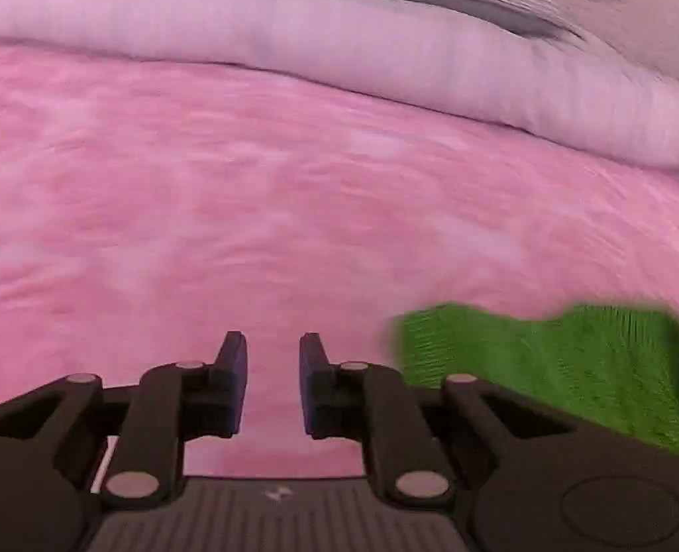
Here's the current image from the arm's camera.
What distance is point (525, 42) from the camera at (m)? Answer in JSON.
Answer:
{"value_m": 0.461}
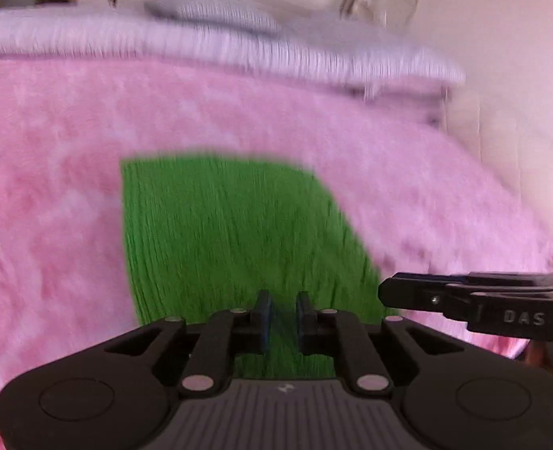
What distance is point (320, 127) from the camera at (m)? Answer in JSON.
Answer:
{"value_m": 0.610}
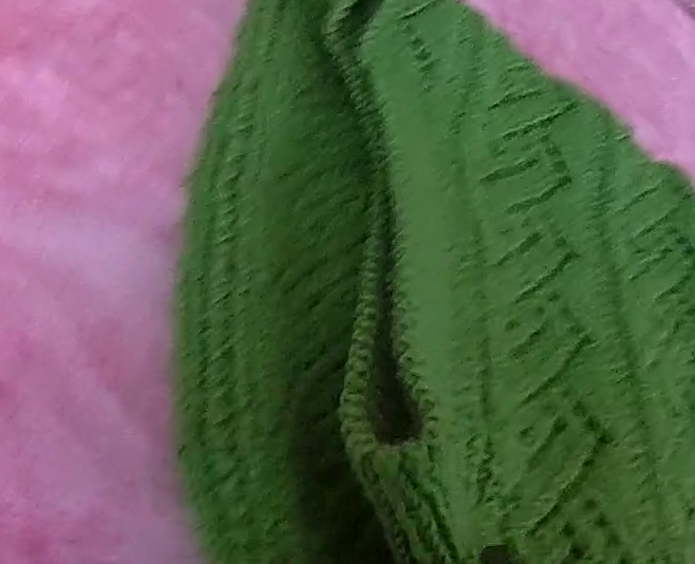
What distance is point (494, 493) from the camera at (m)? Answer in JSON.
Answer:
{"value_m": 0.170}
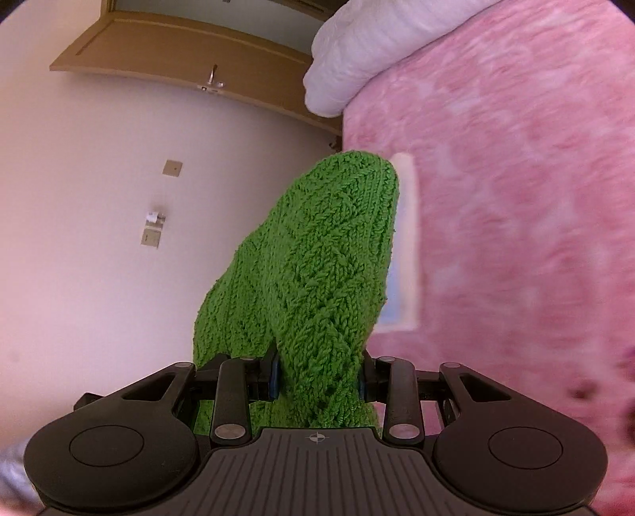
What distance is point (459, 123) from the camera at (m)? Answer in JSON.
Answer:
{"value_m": 0.402}
